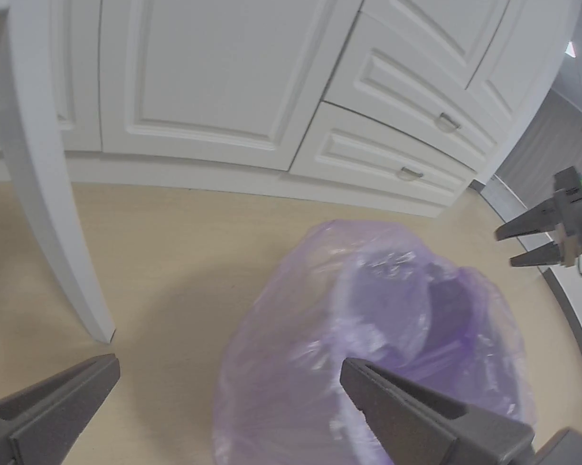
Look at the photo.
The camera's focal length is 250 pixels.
Prompt: depth from camera for the spot at (396,55)
A rough figure will do.
Response: 432 mm

Prompt: How much distance separates the camera from the spot at (99,195)? A rough figure will do.
Response: 401 mm

Prompt: Can you tell me whether the spot at (121,390) or the spot at (208,191) is closer to the camera?
Response: the spot at (121,390)

